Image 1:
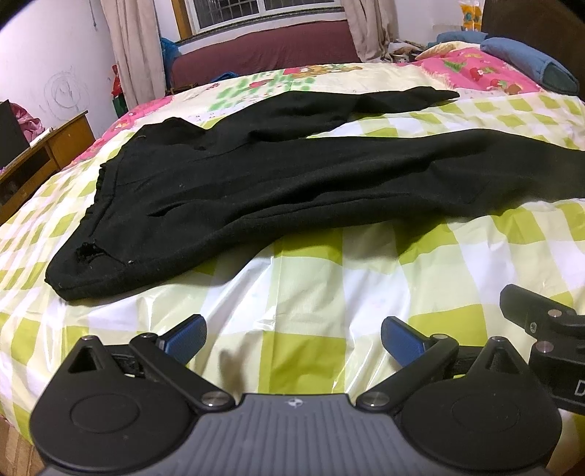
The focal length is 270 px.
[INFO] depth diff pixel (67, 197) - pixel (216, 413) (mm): 362
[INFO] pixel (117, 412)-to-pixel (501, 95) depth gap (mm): 441
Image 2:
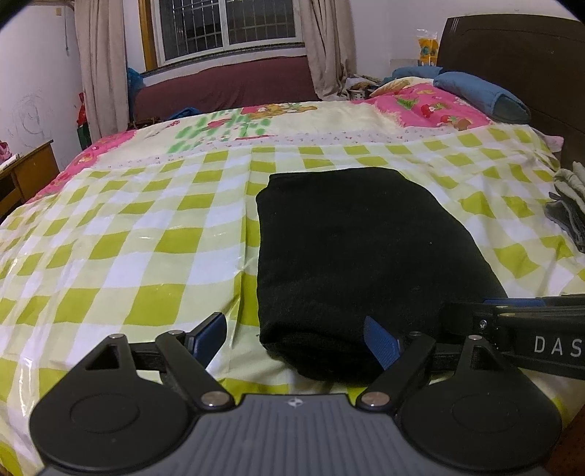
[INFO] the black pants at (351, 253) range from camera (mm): 206
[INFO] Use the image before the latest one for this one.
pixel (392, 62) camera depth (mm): 1619
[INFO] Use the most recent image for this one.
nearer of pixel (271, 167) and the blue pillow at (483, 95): pixel (271, 167)
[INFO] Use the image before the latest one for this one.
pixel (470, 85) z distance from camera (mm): 559
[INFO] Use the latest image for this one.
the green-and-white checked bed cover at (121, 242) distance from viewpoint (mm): 312
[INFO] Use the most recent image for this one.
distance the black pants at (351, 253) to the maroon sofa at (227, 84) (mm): 2178
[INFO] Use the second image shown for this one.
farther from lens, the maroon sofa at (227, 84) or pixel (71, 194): maroon sofa at (227, 84)
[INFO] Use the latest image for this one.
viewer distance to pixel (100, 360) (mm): 70
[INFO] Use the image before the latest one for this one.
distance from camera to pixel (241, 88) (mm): 821
